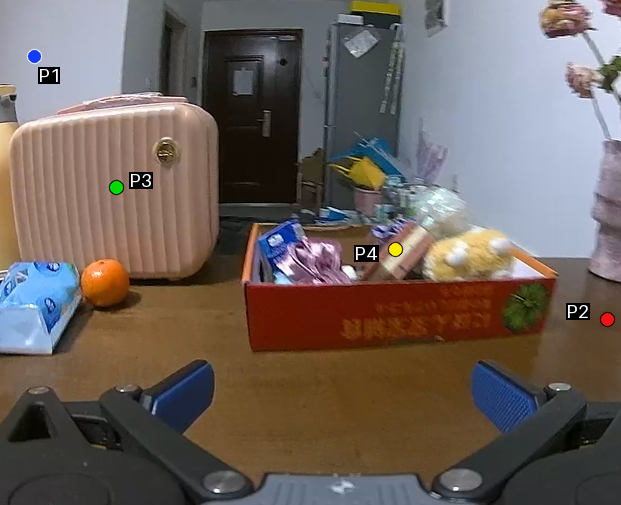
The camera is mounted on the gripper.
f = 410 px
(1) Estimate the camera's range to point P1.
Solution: about 220.6 cm
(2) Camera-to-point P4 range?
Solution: about 38.6 cm
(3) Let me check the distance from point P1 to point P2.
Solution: about 338.8 cm
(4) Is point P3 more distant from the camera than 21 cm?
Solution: yes
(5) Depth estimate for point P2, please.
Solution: about 42.8 cm
